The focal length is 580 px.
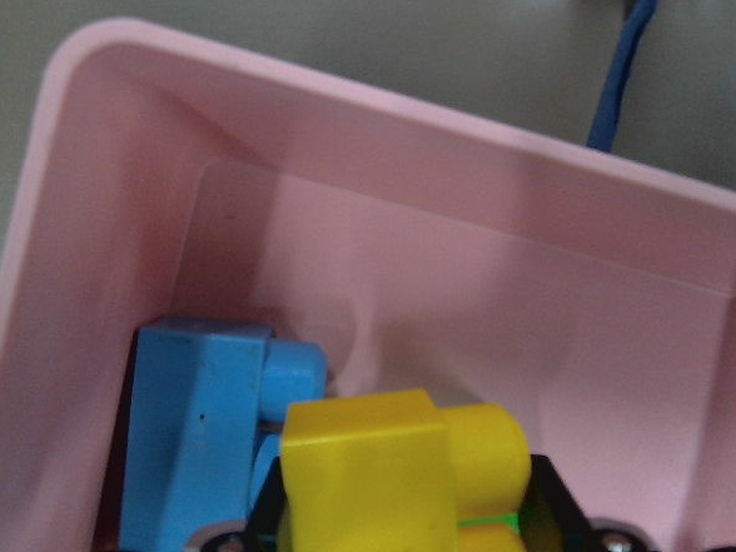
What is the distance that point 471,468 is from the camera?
0.13 m

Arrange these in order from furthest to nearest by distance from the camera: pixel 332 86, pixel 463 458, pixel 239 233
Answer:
pixel 239 233 → pixel 463 458 → pixel 332 86

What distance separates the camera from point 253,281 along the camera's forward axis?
21.0 cm

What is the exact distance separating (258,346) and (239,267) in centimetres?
4.0

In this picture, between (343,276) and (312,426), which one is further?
(343,276)

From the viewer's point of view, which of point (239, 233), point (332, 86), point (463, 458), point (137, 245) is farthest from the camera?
point (239, 233)

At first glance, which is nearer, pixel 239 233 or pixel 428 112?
pixel 428 112

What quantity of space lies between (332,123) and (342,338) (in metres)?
0.10

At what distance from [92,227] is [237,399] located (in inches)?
2.92

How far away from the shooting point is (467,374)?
21.9 cm

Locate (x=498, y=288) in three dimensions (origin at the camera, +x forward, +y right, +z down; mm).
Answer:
(218, 49, 5)

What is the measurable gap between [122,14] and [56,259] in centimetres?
12.4

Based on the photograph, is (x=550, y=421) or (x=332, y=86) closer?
(x=332, y=86)

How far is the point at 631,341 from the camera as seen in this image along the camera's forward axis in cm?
22.4

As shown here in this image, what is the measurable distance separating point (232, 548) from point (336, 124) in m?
0.09

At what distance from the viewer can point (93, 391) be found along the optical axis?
15.7 centimetres

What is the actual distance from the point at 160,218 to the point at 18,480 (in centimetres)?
7.9

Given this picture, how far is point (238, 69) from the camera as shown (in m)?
0.11

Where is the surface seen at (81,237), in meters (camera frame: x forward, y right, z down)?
(0.125, -0.062, -0.008)

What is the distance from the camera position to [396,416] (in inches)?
5.28

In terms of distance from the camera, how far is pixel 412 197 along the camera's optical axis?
0.634 feet

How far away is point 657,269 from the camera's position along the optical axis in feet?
0.70

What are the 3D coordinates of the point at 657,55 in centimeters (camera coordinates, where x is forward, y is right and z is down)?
(21.9, 11.0, -8.4)
